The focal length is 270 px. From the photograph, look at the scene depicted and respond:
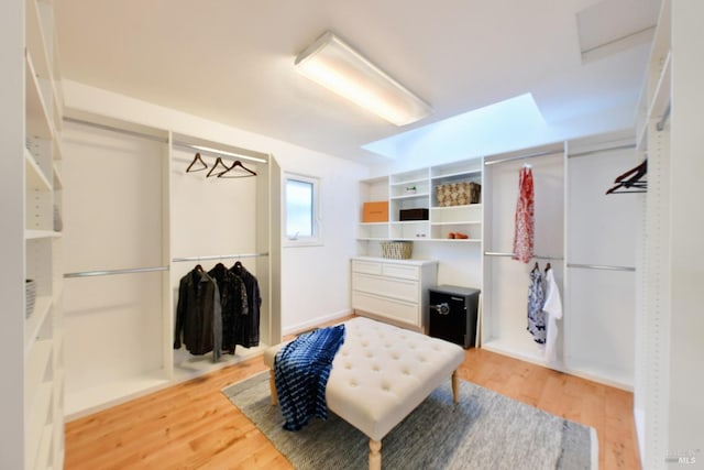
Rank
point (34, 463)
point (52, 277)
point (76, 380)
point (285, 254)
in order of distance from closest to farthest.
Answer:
1. point (34, 463)
2. point (52, 277)
3. point (76, 380)
4. point (285, 254)

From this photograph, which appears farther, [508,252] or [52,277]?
[508,252]

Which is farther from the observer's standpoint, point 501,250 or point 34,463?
point 501,250

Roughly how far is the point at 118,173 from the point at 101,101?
1.77 ft

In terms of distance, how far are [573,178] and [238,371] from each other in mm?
3587

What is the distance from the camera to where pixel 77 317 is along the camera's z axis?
2035 mm

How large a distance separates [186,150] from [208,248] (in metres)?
0.94

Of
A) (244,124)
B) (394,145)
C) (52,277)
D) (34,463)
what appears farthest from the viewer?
(394,145)

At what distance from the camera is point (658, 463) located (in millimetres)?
1139

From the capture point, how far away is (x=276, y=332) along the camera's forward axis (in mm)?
2762

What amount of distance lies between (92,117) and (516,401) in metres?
3.65

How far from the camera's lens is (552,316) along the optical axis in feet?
7.90

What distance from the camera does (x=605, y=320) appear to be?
2.46 m

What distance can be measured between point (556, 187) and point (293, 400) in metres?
2.98

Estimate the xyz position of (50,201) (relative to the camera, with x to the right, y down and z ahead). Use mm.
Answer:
(-1332, -146, 1197)

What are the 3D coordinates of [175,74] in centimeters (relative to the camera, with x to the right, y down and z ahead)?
(-124, -113, 191)

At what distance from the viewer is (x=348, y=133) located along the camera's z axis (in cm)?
306

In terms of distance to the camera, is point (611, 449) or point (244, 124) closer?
point (611, 449)

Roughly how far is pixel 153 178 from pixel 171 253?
71 centimetres

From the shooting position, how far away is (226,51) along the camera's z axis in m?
1.68

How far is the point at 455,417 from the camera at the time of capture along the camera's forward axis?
185 centimetres

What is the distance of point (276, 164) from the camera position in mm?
2709

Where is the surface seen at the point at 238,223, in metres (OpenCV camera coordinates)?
(-1.20, -0.12, 2.87)
